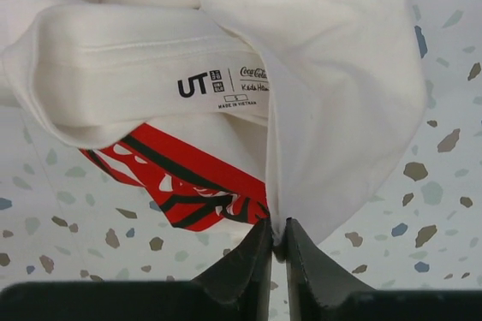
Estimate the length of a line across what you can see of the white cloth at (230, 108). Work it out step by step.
Actual span ~ 22.4 cm
Endpoints: (25, 108), (422, 108)
Span in the image = 422 - 25 = 397 px
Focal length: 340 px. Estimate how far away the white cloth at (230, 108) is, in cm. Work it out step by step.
Distance from the camera = focal length * actual span / span in the image = 340 * 22.4 / 397 = 19.2 cm
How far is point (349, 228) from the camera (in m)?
0.302
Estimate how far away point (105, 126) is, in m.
0.169
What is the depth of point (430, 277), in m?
0.328
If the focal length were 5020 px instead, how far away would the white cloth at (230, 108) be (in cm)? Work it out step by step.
Distance from the camera = focal length * actual span / span in the image = 5020 * 22.4 / 397 = 283.2 cm
